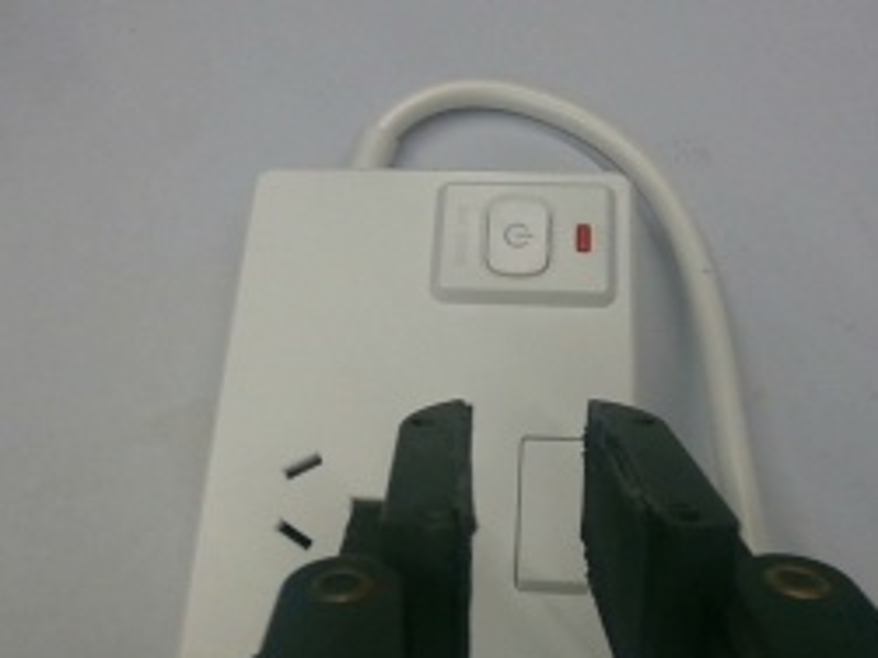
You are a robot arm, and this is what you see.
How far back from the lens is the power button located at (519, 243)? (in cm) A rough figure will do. around 16cm
